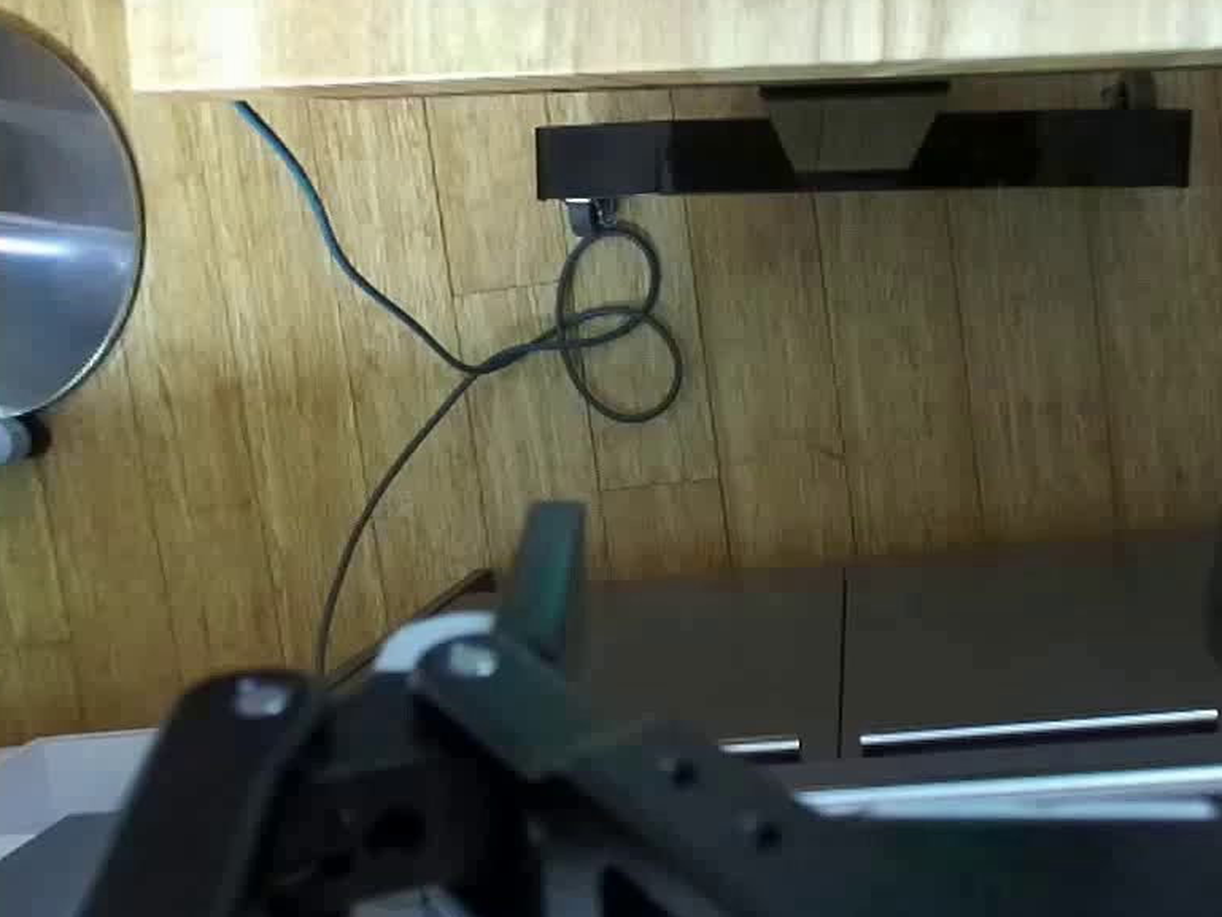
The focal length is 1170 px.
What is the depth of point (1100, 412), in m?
1.202
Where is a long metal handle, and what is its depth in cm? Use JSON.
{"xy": [1171, 719], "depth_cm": 57.6}
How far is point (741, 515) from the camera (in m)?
1.278
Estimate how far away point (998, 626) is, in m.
0.826
